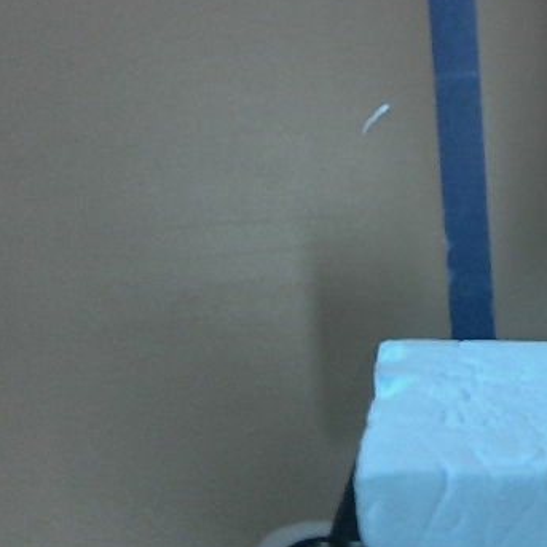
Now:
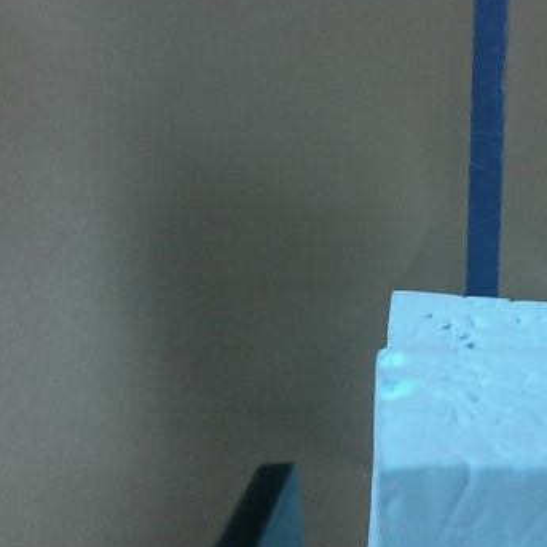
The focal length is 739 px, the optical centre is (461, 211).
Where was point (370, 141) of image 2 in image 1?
out of view
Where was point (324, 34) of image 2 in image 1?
out of view
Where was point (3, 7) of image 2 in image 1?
out of view
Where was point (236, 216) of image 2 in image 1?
out of view
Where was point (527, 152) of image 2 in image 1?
out of view
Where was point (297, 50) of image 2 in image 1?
out of view
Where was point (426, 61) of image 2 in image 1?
out of view
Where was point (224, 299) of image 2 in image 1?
out of view
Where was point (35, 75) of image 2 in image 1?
out of view
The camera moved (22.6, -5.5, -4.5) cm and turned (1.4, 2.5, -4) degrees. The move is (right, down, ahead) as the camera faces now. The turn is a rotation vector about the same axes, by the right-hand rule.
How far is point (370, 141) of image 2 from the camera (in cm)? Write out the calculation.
Same point in image 1: out of view, so can't triangulate
Estimated depth ≈ 21.5 cm
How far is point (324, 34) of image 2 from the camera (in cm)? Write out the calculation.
Same point in image 1: out of view, so can't triangulate
Estimated depth ≈ 21.0 cm
